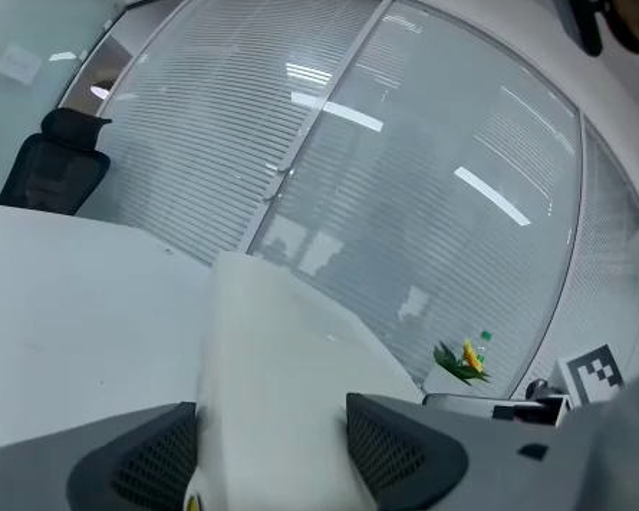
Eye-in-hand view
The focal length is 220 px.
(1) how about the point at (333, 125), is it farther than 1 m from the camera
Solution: no
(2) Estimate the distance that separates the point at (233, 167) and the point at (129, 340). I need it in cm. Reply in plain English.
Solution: The actual distance between the point at (233, 167) and the point at (129, 340) is close to 62.1 cm.
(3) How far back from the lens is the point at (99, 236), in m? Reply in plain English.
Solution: The distance between the lens and the point at (99, 236) is 0.337 m.
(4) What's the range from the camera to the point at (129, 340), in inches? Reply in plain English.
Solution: Measured from the camera, the point at (129, 340) is 6.1 in away.
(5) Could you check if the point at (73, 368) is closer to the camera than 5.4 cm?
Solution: no
